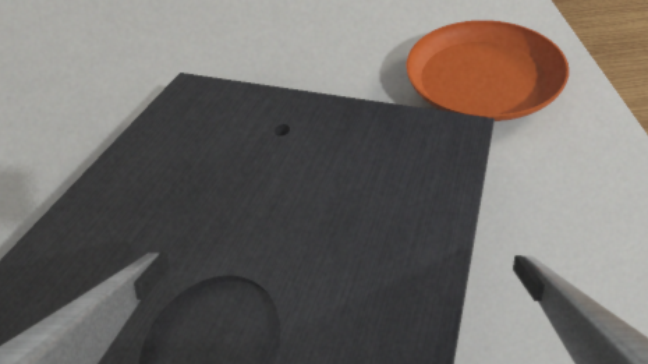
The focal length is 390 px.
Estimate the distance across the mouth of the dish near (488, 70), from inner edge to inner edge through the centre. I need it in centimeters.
9
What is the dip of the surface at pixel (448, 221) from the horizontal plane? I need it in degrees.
0
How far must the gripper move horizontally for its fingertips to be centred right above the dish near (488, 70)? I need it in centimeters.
15
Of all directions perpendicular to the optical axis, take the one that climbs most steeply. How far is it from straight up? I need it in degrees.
52
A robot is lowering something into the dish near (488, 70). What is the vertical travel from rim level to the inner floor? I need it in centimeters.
1
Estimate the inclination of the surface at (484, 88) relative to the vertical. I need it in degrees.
90
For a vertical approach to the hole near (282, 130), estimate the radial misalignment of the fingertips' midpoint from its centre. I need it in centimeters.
8
